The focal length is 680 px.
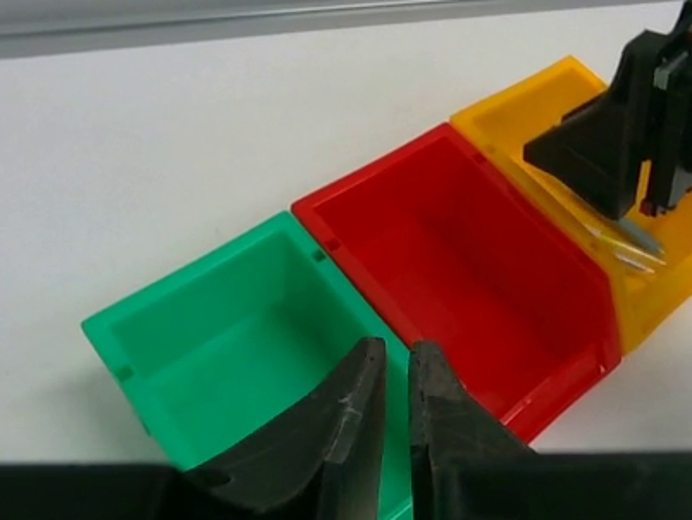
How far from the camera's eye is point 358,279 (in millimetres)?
351

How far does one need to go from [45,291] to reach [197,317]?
10.8 centimetres

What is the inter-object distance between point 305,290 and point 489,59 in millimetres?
297

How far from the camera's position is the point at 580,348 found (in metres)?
0.394

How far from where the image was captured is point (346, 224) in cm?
41.2

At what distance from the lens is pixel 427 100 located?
534 millimetres

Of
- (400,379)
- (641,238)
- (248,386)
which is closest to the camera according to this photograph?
(400,379)

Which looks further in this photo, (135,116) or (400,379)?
(135,116)

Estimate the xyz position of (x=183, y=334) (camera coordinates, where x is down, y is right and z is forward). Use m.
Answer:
(0.042, -0.089, 0.384)

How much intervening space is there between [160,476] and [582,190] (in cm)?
36.5

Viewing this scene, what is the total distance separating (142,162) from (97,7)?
191mm

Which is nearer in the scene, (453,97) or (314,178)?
(314,178)

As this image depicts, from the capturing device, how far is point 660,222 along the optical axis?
0.447 m

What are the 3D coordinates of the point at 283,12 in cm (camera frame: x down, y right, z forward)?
(-21.6, -5.4, 60.1)

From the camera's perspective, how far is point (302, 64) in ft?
1.787

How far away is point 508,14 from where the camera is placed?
599 mm

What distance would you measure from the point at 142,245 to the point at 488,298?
0.226 meters

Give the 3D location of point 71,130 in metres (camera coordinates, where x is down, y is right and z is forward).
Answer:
(-0.090, -0.190, 0.493)

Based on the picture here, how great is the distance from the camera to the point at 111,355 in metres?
0.321

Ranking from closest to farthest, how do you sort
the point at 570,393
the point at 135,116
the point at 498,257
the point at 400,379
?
the point at 400,379 → the point at 570,393 → the point at 498,257 → the point at 135,116

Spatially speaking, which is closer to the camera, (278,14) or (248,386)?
(248,386)

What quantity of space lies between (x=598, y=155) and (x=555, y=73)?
0.403ft

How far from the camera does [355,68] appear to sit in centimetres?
54.7
